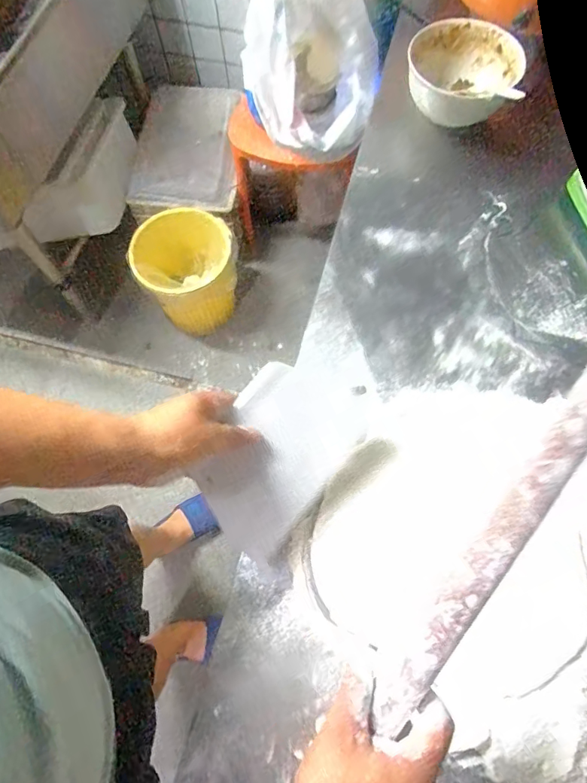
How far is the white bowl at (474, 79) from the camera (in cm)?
68.2
